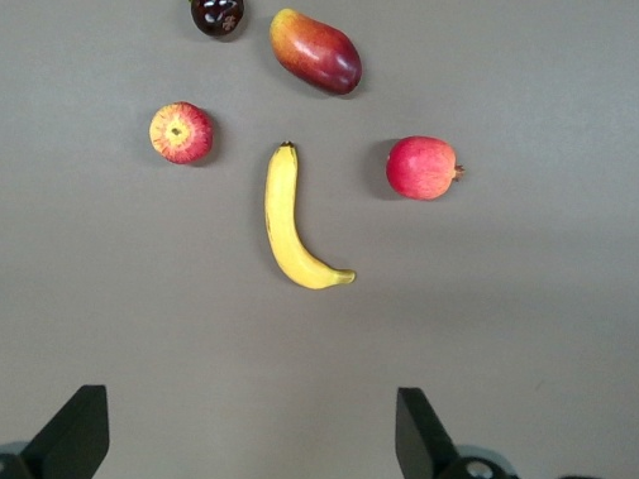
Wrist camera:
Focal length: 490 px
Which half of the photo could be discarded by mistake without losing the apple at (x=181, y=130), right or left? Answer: Right.
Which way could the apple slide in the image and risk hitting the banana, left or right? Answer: Right.
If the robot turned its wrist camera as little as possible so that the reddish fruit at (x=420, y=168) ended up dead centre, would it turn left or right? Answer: Right.
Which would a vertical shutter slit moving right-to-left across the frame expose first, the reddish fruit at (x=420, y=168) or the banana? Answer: The reddish fruit.
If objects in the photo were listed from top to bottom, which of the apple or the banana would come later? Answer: The banana.
